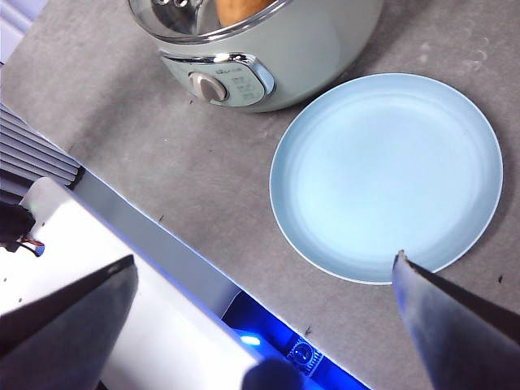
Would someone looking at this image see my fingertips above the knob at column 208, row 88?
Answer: no
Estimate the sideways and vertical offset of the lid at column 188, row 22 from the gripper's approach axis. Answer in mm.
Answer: 86 mm to the left, 103 mm up
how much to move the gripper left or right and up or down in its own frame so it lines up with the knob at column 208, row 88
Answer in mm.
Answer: 55 mm to the left, 39 mm up
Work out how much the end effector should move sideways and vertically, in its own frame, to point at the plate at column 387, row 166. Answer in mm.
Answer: 114 mm to the right, 29 mm down
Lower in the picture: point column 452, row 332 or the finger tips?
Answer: point column 452, row 332
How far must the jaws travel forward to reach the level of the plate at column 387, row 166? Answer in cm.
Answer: 21.6 cm
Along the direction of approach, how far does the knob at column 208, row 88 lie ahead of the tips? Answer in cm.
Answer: 25.0 cm
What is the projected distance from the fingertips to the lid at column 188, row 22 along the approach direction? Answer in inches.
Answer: 13.4 in
